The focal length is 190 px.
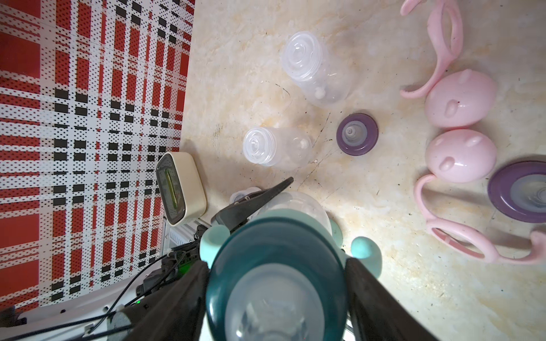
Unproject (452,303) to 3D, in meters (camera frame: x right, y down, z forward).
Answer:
(0.253, 0.181, 0.272)

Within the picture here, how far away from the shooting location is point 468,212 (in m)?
0.258

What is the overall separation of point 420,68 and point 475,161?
151 millimetres

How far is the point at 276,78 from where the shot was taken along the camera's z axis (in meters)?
0.433

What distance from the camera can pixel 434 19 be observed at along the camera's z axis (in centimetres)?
23.2

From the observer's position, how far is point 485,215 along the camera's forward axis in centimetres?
24.9

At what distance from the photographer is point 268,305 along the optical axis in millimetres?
72

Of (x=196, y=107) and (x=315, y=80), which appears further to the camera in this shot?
(x=196, y=107)

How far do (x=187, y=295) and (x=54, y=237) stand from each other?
68.6 centimetres

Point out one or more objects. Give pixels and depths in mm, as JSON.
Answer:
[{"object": "dark screen", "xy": [180, 189], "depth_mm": 530}, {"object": "dark teal nipple collar", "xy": [277, 251], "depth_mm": 80}]

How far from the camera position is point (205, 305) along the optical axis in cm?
8.8

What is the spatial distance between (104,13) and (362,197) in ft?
2.402

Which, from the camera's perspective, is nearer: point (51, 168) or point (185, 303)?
point (185, 303)

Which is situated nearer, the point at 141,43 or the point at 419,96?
the point at 419,96

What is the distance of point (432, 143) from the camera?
265 mm

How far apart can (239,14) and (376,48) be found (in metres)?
0.364

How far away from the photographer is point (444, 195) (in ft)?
0.891

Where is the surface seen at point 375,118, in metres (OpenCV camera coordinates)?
(0.169, -0.078, 0.322)
